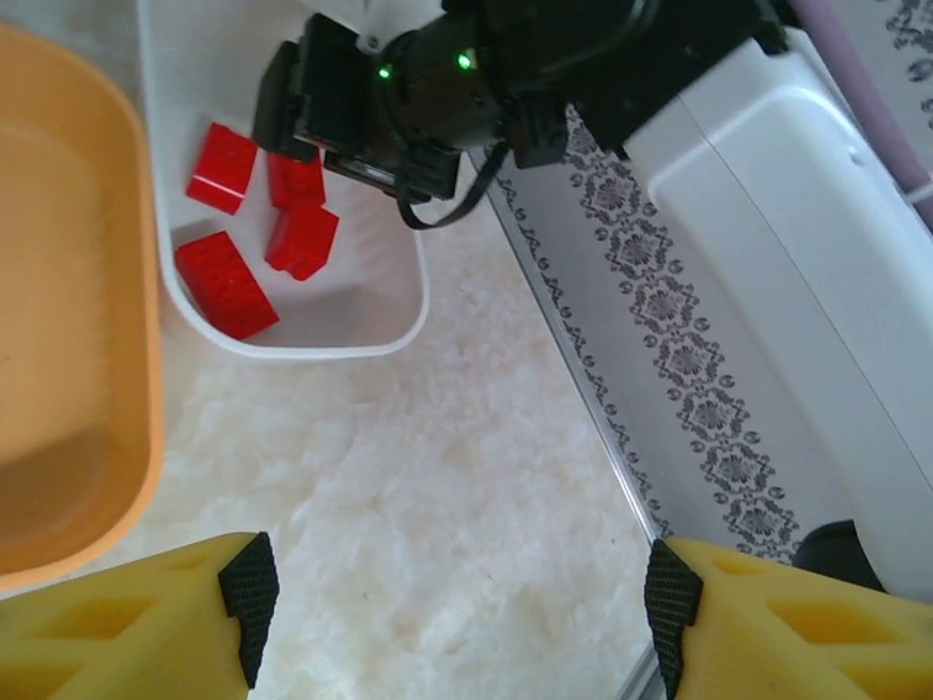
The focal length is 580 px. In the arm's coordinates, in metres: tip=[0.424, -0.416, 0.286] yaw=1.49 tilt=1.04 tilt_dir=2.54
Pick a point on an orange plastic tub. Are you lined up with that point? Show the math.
Orange plastic tub: pixel (79, 317)
Going straight down, the gripper lands at: (109, 578)
Error right in the image ≈ -0.042 m
Error up in the image ≈ 0.127 m
Image right, in the arm's axes = (cos(yaw), sin(yaw)) = (cos(1.49), sin(1.49)) = (0.081, 0.997)
Image up, in the arm's axes = (-sin(yaw), cos(yaw)) = (-0.997, 0.081)
Move = error right × image right + error up × image up = -0.042 × (0.081, 0.997) + 0.127 × (-0.997, 0.081) = (-0.130, -0.032) m
Target = tip + move = (0.424, -0.416) + (-0.130, -0.032) = (0.294, -0.448) m
Length of the move = √((-0.130)² + (-0.032)²) = 0.134 m
Lined up (within 0.02 m)? 0.134 ≥ 0.02, so no
